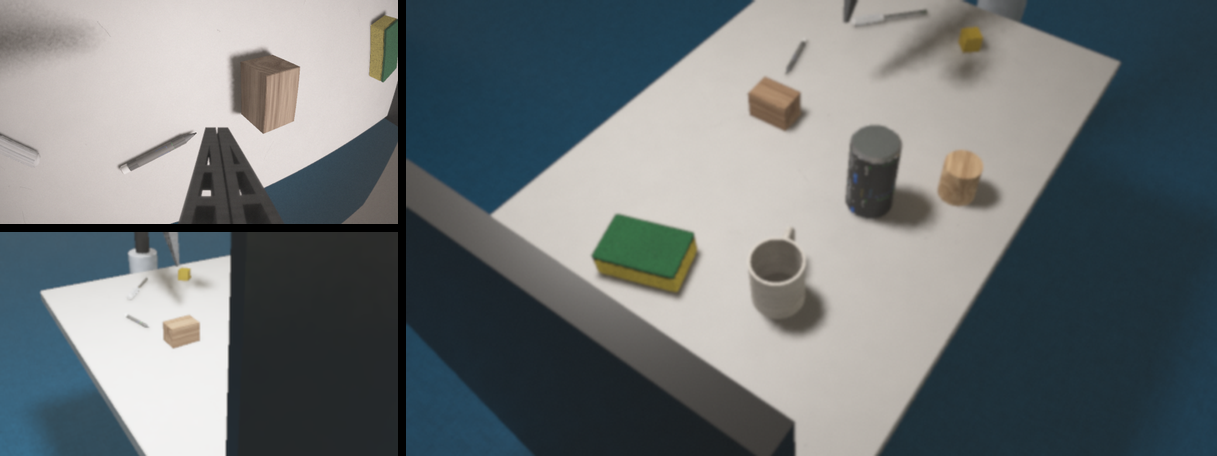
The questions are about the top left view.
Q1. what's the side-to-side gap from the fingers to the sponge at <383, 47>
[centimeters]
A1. Best guess: 32.7 cm right.

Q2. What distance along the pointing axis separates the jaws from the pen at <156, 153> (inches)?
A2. About 3.9 in, forward only.

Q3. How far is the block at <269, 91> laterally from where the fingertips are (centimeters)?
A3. From here, 6.2 cm right.

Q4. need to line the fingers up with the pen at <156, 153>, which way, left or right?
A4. Left, judging by the image.

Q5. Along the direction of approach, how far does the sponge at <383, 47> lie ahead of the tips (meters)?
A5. Something like 0.225 m.

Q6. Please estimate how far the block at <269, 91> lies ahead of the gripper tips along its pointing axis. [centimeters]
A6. 10.5 cm or so.

